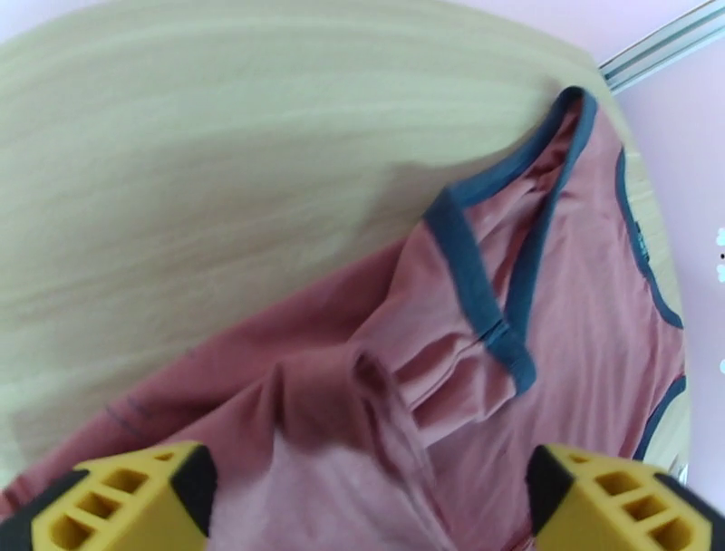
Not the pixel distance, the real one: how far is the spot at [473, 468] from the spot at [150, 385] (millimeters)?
154 mm.
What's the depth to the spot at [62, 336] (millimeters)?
110 mm.
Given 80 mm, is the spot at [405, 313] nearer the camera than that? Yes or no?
No.
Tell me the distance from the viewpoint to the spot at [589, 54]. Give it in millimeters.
333 mm.
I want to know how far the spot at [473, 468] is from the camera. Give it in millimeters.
172 mm.
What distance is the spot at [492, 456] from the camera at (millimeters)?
178 mm.
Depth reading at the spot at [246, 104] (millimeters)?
157 mm.
